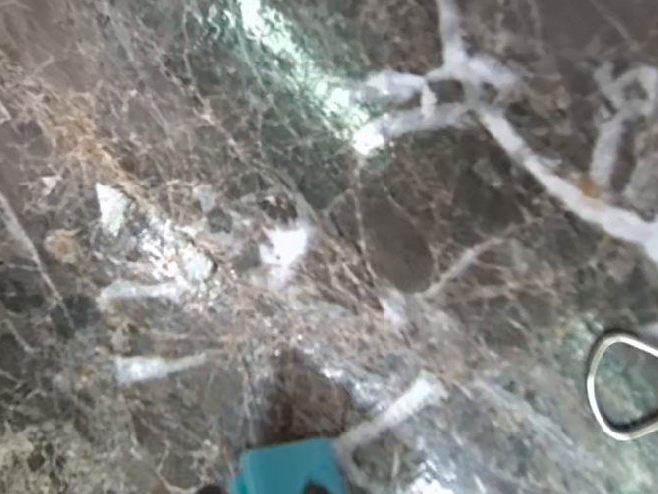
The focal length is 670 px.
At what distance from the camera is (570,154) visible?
12.4cm

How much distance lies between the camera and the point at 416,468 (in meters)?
0.148

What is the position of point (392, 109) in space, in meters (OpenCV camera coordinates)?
(0.011, -0.025, 0.126)

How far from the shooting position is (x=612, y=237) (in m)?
0.127

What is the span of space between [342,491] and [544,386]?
0.046 meters

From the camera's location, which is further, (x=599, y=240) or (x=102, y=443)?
(x=102, y=443)

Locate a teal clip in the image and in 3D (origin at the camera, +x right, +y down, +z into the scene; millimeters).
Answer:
[290, 465], at (-9, 41, 147)

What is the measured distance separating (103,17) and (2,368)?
0.084 m

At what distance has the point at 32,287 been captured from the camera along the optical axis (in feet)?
0.497

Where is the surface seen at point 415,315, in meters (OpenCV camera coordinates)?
(0.016, 0.012, 0.138)

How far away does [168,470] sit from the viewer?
0.524 feet

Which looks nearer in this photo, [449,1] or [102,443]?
[449,1]

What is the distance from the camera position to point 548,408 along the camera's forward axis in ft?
0.456

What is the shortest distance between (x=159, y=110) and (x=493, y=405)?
3.42 inches

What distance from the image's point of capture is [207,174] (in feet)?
0.447

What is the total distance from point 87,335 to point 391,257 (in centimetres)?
7.2

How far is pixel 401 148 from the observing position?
0.420 ft
